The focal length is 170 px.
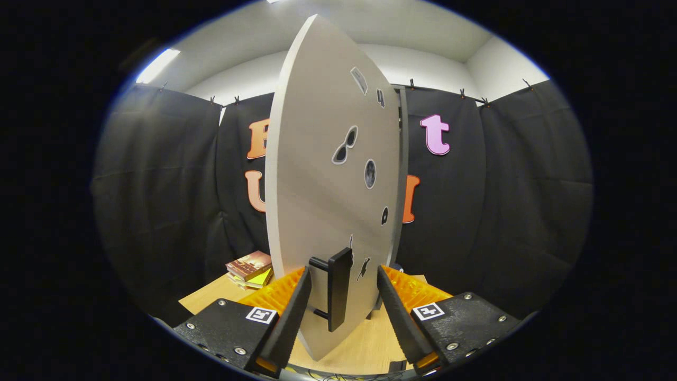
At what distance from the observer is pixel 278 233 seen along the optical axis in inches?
5.09

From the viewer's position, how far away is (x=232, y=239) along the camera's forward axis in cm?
102.0

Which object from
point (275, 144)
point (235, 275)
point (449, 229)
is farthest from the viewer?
point (449, 229)

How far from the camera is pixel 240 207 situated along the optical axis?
0.99 m

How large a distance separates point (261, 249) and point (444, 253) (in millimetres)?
1172

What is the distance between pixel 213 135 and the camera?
2.954 ft

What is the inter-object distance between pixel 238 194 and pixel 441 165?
1229 mm

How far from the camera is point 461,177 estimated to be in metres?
0.79

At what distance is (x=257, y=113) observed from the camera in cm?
88.0

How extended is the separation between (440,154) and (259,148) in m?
1.02

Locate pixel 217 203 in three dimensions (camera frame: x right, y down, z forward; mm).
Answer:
(-874, 48, 970)

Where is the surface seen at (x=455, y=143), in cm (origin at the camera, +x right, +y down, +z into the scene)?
(61.8, -34.3, 76.6)

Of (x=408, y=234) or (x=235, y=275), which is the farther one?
(x=408, y=234)

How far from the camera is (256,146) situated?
908 mm

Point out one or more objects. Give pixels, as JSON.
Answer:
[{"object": "shoe cabinet door", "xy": [322, 174]}, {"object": "light wooden table", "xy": [365, 347]}]

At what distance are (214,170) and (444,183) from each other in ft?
4.75

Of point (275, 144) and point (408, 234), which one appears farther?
point (408, 234)

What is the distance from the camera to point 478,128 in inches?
28.07
